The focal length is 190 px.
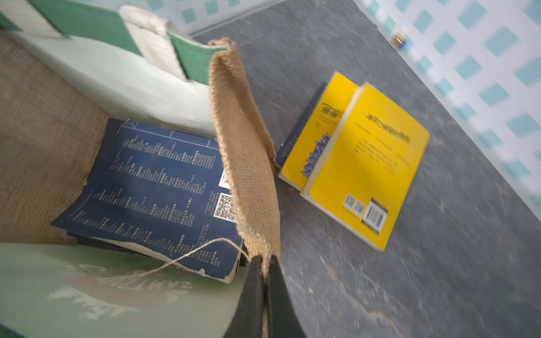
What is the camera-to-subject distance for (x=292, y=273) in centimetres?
28.6

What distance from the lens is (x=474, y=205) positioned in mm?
312

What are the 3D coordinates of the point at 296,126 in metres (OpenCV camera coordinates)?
(0.057, -0.063, 0.351)

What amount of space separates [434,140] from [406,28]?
0.243m

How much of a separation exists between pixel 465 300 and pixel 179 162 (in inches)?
17.37

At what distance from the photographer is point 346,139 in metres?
0.307

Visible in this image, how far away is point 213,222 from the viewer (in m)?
0.215

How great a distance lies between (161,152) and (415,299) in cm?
40.7

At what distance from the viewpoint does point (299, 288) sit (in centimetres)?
28.1

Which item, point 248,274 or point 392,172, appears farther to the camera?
point 392,172

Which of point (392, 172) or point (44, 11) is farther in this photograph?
point (392, 172)

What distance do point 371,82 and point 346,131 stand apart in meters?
0.155

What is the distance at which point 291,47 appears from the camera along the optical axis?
1.357 feet

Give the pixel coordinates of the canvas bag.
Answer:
[245,147]

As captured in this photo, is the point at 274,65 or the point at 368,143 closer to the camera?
the point at 368,143

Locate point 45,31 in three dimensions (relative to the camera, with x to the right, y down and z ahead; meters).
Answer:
(-0.173, -0.096, 0.148)

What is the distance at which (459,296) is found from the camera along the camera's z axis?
0.903 feet

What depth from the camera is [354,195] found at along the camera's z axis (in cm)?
29.5
